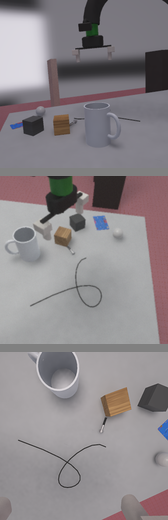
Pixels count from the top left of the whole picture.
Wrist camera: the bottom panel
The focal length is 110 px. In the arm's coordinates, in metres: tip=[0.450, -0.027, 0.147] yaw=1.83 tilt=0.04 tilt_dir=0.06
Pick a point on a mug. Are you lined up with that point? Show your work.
Mug: pixel (57, 370)
Going straight down, the gripper lands at: (73, 443)
Gap right in the image ≈ -0.035 m
Gap up in the image ≈ 0.185 m
Image right, in the arm's axes = (cos(yaw), sin(yaw)) = (cos(1.83), sin(1.83)) = (-0.256, 0.967)
Image up, in the arm's axes = (-sin(yaw), cos(yaw)) = (-0.967, -0.256)
Move = gap right * image right + gap up * image up = -0.035 * (-0.256, 0.967) + 0.185 * (-0.967, -0.256) = (-0.170, -0.081) m
Target = tip + move = (0.450, -0.027) + (-0.170, -0.081) = (0.280, -0.108) m
Length of the move = sqrt((-0.170)^2 + (-0.081)^2) = 0.188 m
Lined up (within 0.02 m)? 0.188 >= 0.02, so no
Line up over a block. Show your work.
Block: pixel (116, 402)
Going straight down, the gripper lands at: (73, 443)
Gap right in the image ≈ 0.100 m
Gap up in the image ≈ 0.106 m
Image right, in the arm's axes = (cos(yaw), sin(yaw)) = (cos(1.83), sin(1.83)) = (-0.256, 0.967)
Image up, in the arm's axes = (-sin(yaw), cos(yaw)) = (-0.967, -0.256)
Move = gap right * image right + gap up * image up = 0.100 * (-0.256, 0.967) + 0.106 * (-0.967, -0.256) = (-0.128, 0.070) m
Target = tip + move = (0.450, -0.027) + (-0.128, 0.070) = (0.322, 0.043) m
Length of the move = sqrt((-0.128)^2 + 0.070^2) = 0.146 m
Lined up already (within 0.02 m)? 0.146 >= 0.02, so no
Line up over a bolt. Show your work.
Bolt: pixel (103, 426)
Going straight down, the gripper lands at: (73, 443)
Gap right in the image ≈ 0.081 m
Gap up in the image ≈ 0.049 m
Image right, in the arm's axes = (cos(yaw), sin(yaw)) = (cos(1.83), sin(1.83)) = (-0.256, 0.967)
Image up, in the arm's axes = (-sin(yaw), cos(yaw)) = (-0.967, -0.256)
Move = gap right * image right + gap up * image up = 0.081 * (-0.256, 0.967) + 0.049 * (-0.967, -0.256) = (-0.068, 0.066) m
Target = tip + move = (0.450, -0.027) + (-0.068, 0.066) = (0.382, 0.039) m
Length of the move = sqrt((-0.068)^2 + 0.066^2) = 0.095 m
Lined up already (within 0.02 m)? 0.095 >= 0.02, so no
